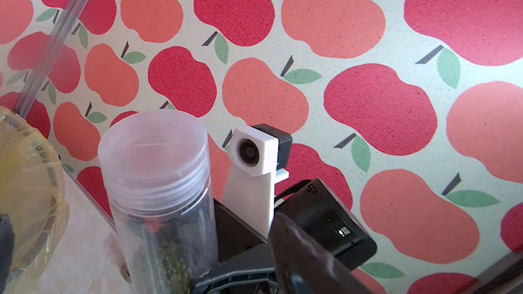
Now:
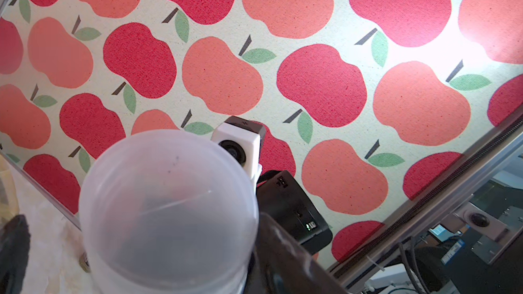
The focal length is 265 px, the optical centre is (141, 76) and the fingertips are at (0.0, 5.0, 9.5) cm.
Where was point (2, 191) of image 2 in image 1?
[53, 176]
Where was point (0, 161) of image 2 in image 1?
[53, 154]
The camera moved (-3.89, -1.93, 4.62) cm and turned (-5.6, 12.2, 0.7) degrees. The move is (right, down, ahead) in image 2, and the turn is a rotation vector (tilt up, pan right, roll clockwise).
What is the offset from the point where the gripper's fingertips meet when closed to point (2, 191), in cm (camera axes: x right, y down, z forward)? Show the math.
In image 1: (53, 176)
Lens distortion: small
Without the rotation = (53, 176) rotated by (5.6, -12.2, -0.7) degrees = (-10, 157)
Disparity in y = 157 - 191 = -34 px
Pixels from centre = 157 - 76 = 81 px
Depth = (focal length × move down - pixels from centre × move ahead) / disparity = (265 × (-1.93) - 81 × 4.62) / (-34) = (-511.45 - 374.22) / (-34) = -885.67 / (-34) = 26.0 cm
Right of the camera ≈ -13.7 cm
Down from the camera ≈ 10.5 cm
Offset = (right, down, depth) - fingertips = (-13.7, 10.5, 26.0) - (0.0, 5.0, 9.5) = (-13.7, 5.5, 16.5) cm
Between the fingers? no
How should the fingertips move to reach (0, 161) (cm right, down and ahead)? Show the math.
In image 1: (53, 154)
Lens distortion: small
Without the rotation = (53, 154) rotated by (5.6, -12.2, -0.7) degrees = (-11, 134)
Disparity in y = 134 - 161 = -27 px
Pixels from centre = 134 - 76 = 58 px
Depth = (focal length × move down - pixels from centre × move ahead) / disparity = (265 × (-1.93) - 58 × 4.62) / (-27) = (-511.45 - 267.96) / (-27) = -779.41 / (-27) = 28.9 cm
Right of the camera ≈ -15.5 cm
Down from the camera ≈ 8.6 cm
Offset = (right, down, depth) - fingertips = (-15.5, 8.6, 28.9) - (0.0, 5.0, 9.5) = (-15.5, 3.6, 19.4) cm
Between the fingers? no
